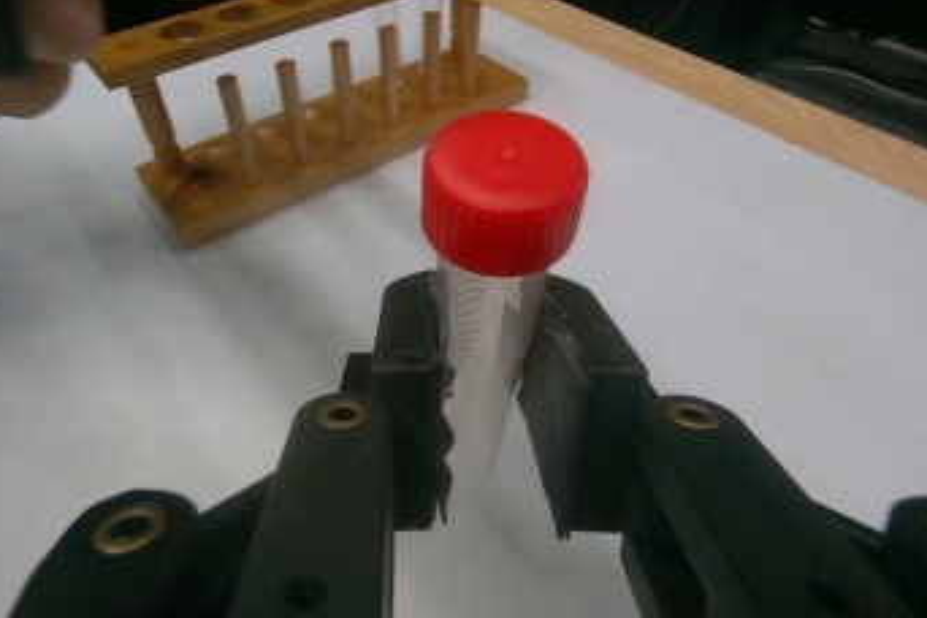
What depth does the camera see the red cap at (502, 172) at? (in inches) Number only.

2.3

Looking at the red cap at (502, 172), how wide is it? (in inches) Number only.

0.6

